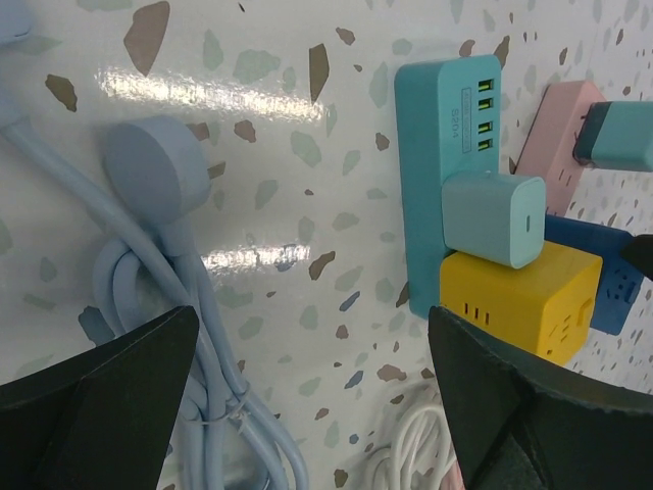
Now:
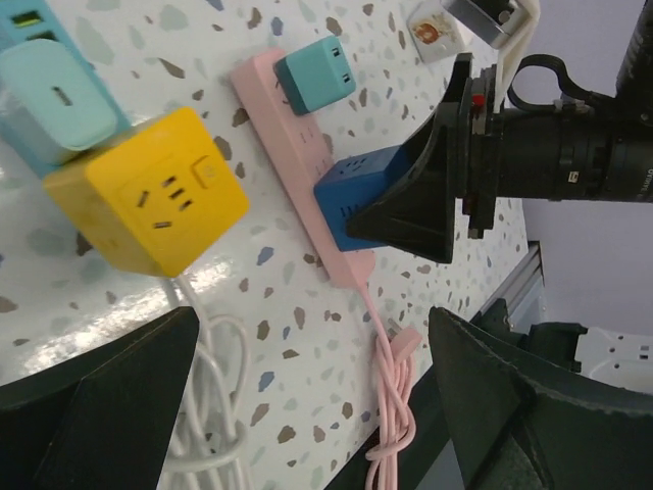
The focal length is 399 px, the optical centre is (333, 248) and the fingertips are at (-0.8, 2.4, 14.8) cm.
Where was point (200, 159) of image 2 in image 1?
[587, 301]
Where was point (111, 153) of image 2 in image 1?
[557, 294]
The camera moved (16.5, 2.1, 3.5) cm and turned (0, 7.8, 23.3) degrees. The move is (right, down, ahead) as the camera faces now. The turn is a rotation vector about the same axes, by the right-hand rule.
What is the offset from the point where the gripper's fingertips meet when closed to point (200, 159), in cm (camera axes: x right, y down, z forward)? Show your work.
In image 1: (587, 301)
Lens distortion: small
Corrected for the turn = (587, 301) rotated by (0, -7.8, -23.3) degrees = (518, 210)
Disparity in x = 518 - 200 = 318 px
Pixels from centre = 518 - 333 = 185 px
Depth = (focal length × move right - pixels from centre × move ahead) / disparity = (399 × 16.5 - 185 × 3.5) / 318 = (6583.5 - 647.5) / 318 = 5936 / 318 = 18.7 cm
Right of the camera = (x - centre x) × depth / focal length = (200 - 333) × 18.7 / 399 = -6.2 cm
Down from the camera = (y - centre y) × depth / focal length = (159 - 248) × 18.7 / 399 = -4.2 cm
From the fingertips = (right, down, depth) - fingertips = (-6.2, -4.2, 18.7) - (-0.8, 2.4, 14.8) = (-5.4, -6.6, 3.9) cm
If I closed now, would that point be between the fingertips? no
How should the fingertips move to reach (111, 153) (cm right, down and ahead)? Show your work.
In image 1: (557, 294)
Lens distortion: small
Corrected for the turn = (557, 294) rotated by (0, -7.8, -23.3) degrees = (491, 215)
Disparity in x = 491 - 111 = 380 px
Pixels from centre = 491 - 333 = 158 px
Depth = (focal length × move right - pixels from centre × move ahead) / disparity = (399 × 16.5 - 158 × 3.5) / 380 = (6583.5 - 553) / 380 = 6030.5 / 380 = 15.9 cm
Right of the camera = (x - centre x) × depth / focal length = (111 - 333) × 15.9 / 399 = -8.8 cm
Down from the camera = (y - centre y) × depth / focal length = (153 - 248) × 15.9 / 399 = -3.8 cm
From the fingertips = (right, down, depth) - fingertips = (-8.8, -3.8, 15.9) - (-0.8, 2.4, 14.8) = (-8.0, -6.2, 1.1) cm
If I closed now, would that point be between the fingertips? no
